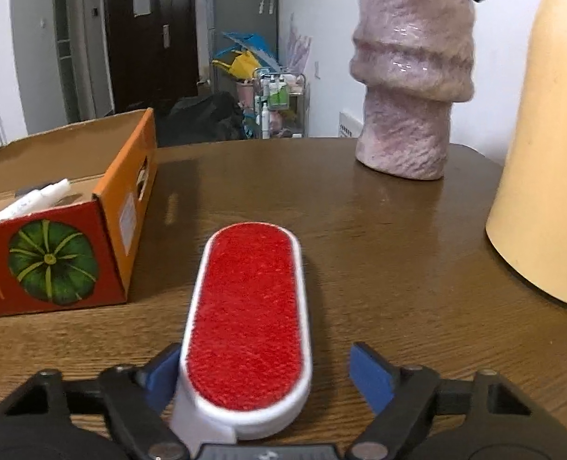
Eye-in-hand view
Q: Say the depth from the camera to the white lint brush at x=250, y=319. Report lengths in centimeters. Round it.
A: 14 cm
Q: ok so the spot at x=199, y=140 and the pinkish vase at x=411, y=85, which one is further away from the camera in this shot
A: the spot at x=199, y=140
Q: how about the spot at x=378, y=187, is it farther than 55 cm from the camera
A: no
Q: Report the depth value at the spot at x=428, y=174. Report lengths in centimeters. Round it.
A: 35 cm
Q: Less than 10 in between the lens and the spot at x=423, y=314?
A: yes
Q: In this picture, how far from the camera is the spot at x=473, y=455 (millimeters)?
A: 46 mm
